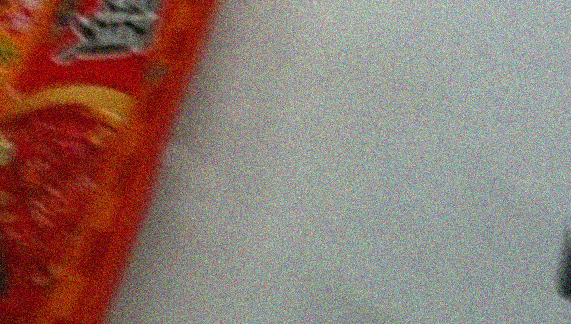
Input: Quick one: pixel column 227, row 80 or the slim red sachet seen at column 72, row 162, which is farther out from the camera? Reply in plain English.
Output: Pixel column 227, row 80 sits farther back.
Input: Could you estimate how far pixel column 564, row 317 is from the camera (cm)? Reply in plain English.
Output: Its depth is about 14.8 cm.
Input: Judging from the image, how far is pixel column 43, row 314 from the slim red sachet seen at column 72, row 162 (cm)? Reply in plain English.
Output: Somewhere around 4.1 cm.
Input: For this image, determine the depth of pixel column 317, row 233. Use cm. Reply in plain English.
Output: The camera is 15.9 cm from pixel column 317, row 233.
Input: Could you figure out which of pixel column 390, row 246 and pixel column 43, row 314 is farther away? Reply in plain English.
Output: My answer is pixel column 390, row 246.
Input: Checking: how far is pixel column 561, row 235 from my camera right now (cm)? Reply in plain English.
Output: 15.9 cm.
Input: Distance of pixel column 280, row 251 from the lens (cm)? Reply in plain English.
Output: 15.6 cm, roughly.
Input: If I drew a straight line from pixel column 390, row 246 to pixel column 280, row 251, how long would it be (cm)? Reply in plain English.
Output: I get 3.0 cm.
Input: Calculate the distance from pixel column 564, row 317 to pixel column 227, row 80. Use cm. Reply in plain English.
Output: Somewhere around 11.4 cm.
